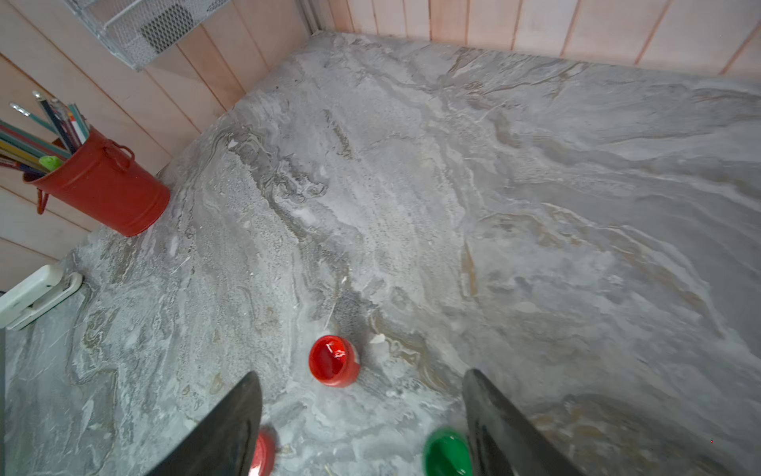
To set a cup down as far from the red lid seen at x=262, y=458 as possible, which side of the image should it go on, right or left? right
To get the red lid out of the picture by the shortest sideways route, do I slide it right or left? left
